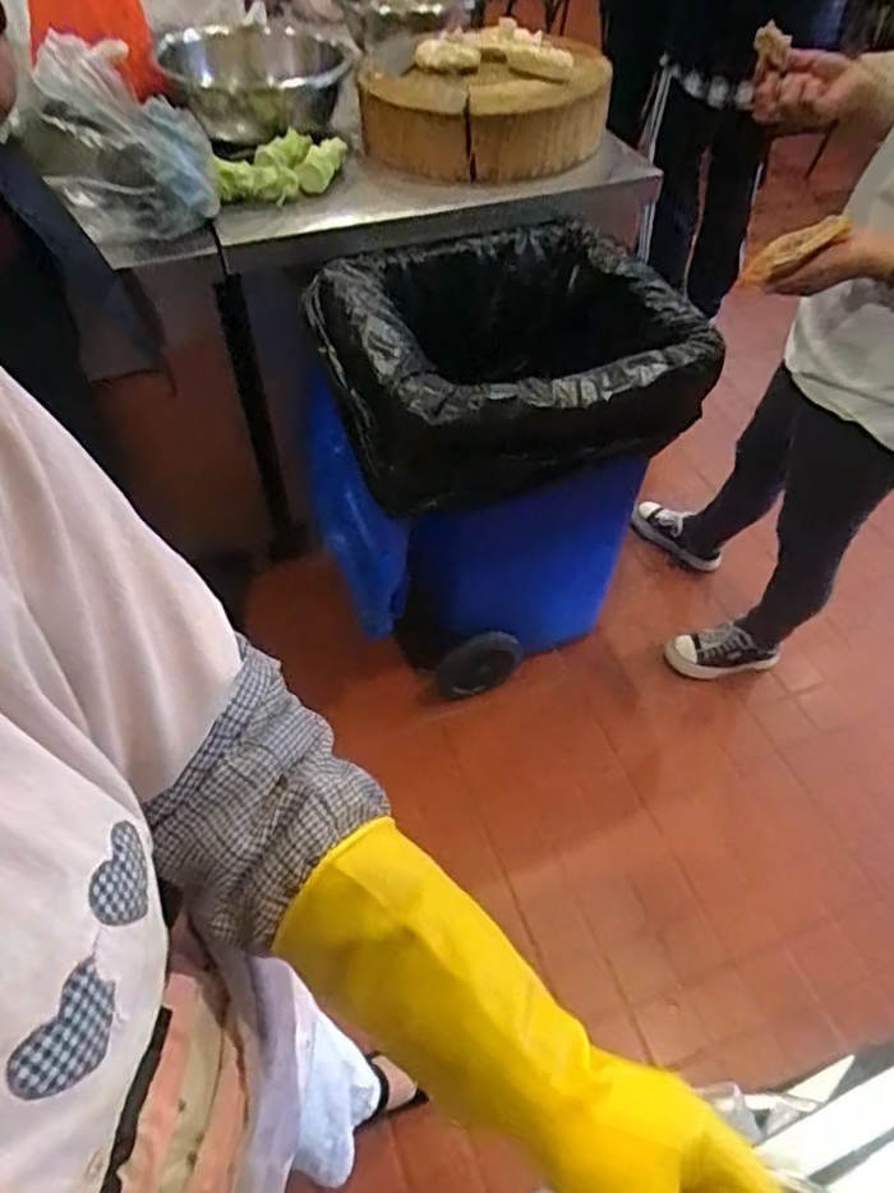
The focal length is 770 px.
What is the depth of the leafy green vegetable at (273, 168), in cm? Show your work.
Edges: (216, 187), (348, 151)
True size ≈ 23.1 cm
Apparent size = √((348 - 216)² + (187 - 151)²) = 137 px
Distance = focal length · true size / apparent size = 770 · 23.1 / 137 = 129.8 cm
